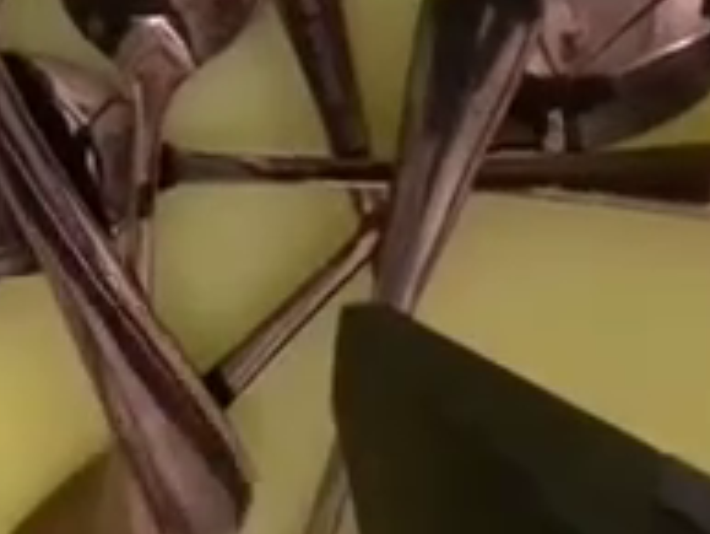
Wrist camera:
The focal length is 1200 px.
The real-world distance between the spot at pixel column 652, row 75 and the spot at pixel column 148, row 1 is approximately 71 mm.
Between the spot at pixel column 362, row 233 and the spot at pixel column 645, row 473, the one lying at greater depth is the spot at pixel column 362, row 233.
Of the spot at pixel column 652, row 75 and the spot at pixel column 263, row 314, the shallower in depth is the spot at pixel column 652, row 75.
Between the spot at pixel column 148, row 1 and the spot at pixel column 296, row 259, the one that lies farther from the camera is the spot at pixel column 296, row 259.
